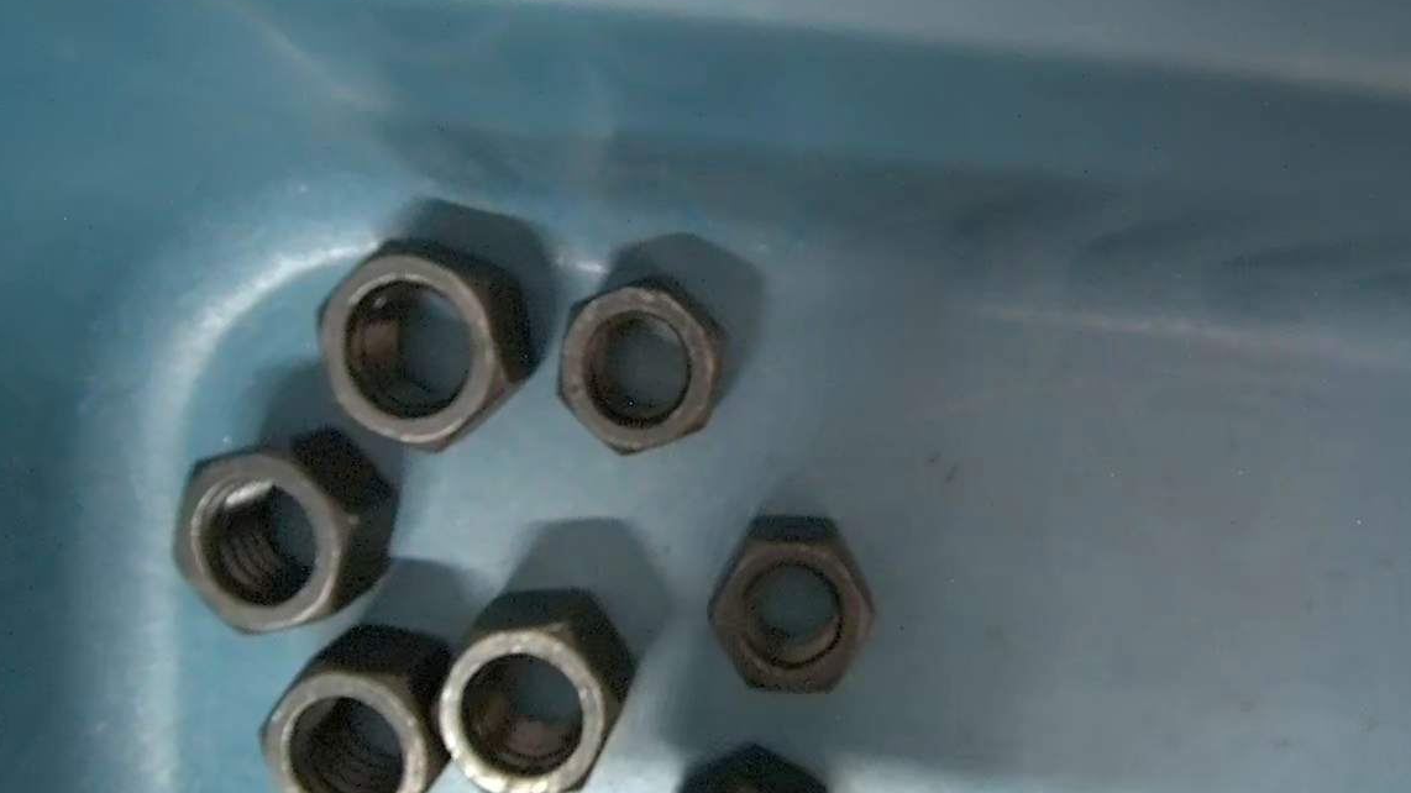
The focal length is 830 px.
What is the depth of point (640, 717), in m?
0.113
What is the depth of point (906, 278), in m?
0.103
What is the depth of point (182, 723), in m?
0.113
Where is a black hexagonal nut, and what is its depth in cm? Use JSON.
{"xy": [780, 662], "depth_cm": 10.1}
